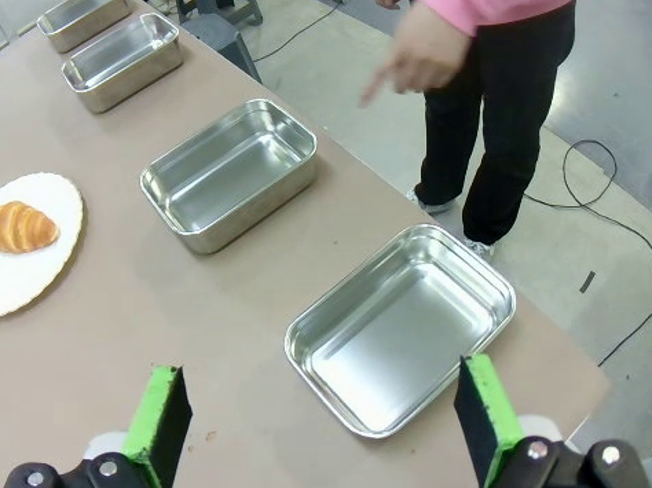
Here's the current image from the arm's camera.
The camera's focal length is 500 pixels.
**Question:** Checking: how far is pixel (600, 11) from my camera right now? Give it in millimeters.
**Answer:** 2126 millimeters

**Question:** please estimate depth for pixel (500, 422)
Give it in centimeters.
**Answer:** 10.6 centimeters

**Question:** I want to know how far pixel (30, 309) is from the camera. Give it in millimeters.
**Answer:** 512 millimeters

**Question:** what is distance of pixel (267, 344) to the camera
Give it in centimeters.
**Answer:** 46.7 centimeters

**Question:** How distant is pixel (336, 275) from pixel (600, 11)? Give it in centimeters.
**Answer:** 250.7 centimeters

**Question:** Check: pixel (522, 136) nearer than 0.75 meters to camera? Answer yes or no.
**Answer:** No

